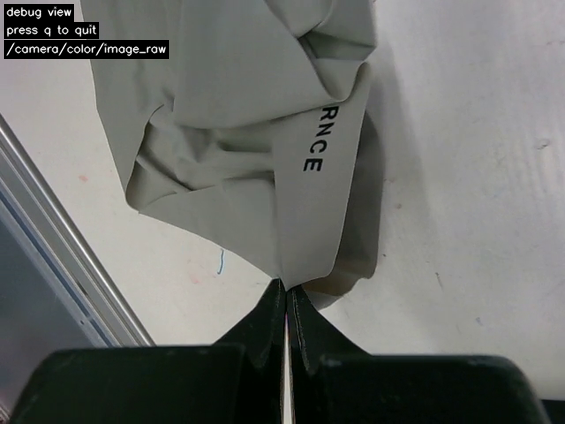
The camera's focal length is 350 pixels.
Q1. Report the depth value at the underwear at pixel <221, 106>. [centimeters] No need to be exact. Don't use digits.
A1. Eighteen centimetres

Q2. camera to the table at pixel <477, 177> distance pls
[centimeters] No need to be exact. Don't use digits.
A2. Sixteen centimetres

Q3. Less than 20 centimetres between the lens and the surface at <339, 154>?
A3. Yes

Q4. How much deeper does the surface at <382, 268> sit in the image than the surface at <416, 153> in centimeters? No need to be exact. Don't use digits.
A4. Four centimetres

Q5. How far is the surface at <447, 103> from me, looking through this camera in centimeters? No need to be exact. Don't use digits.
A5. Fifteen centimetres

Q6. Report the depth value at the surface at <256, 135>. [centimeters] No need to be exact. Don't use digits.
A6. Nineteen centimetres

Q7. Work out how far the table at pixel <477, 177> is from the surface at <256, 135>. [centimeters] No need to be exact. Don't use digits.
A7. Eleven centimetres

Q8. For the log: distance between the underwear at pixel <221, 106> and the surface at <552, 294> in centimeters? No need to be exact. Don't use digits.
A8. Nineteen centimetres

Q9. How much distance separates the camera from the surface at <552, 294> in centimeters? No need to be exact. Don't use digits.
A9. Seventeen centimetres

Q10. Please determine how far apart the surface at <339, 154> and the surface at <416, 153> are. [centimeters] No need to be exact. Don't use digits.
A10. Five centimetres

